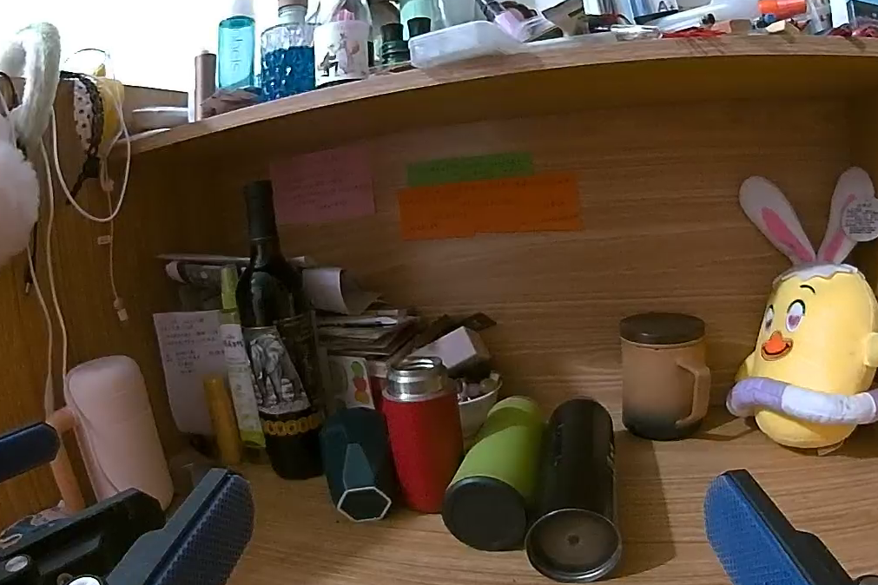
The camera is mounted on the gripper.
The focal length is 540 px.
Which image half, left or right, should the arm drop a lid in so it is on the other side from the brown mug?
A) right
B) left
B)
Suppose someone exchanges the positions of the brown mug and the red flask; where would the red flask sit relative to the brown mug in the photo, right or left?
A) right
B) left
A)
